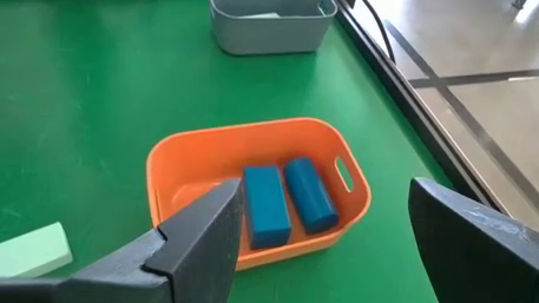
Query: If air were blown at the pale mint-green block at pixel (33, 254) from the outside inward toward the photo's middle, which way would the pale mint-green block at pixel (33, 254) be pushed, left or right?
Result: right
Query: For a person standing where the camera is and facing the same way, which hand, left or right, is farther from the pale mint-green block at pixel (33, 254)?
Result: right
